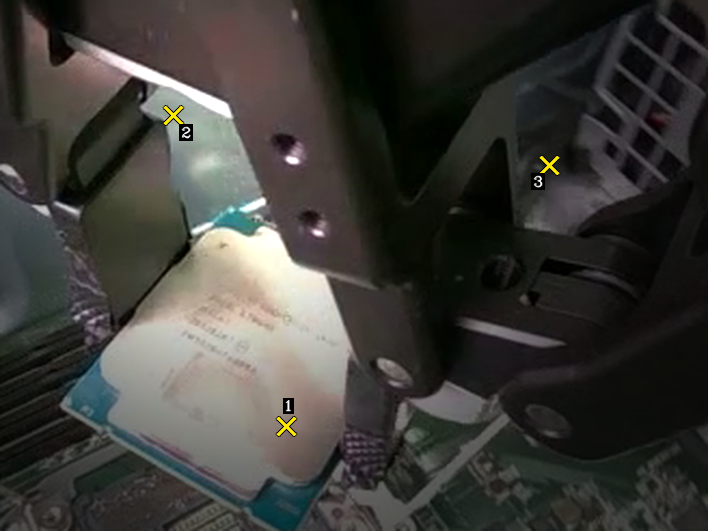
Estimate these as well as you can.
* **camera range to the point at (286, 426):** 14 cm
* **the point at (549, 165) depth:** 34 cm
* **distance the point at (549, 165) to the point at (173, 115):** 16 cm
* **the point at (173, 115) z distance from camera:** 25 cm
